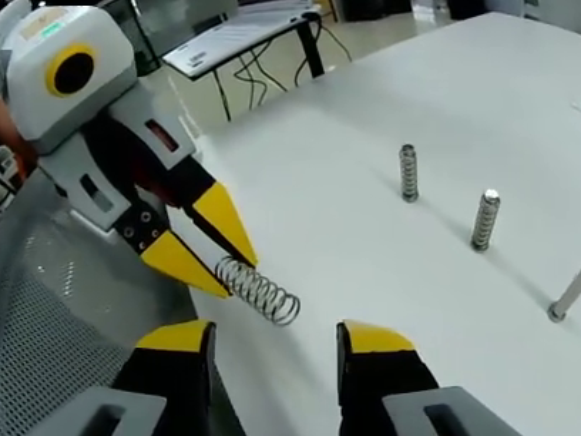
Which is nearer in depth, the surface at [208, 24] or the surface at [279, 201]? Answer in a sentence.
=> Checking the surface at [208, 24] against the surface at [279, 201], the one with less depth is the surface at [279, 201].
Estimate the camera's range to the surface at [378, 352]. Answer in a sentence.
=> Along the camera's viewing axis, the surface at [378, 352] is 3.2 in out.
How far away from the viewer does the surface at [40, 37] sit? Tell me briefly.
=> The camera depth at the surface at [40, 37] is 3.1 in.
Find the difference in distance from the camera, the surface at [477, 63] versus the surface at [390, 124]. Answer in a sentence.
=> Subtracting the depth of the surface at [390, 124] from that of the surface at [477, 63] gives 2.8 in.
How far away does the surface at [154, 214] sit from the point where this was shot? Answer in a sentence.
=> Looking through the camera, the surface at [154, 214] is about 5.7 in away.
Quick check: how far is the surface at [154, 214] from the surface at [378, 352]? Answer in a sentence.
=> The direct distance between the surface at [154, 214] and the surface at [378, 352] works out to 4.8 in.
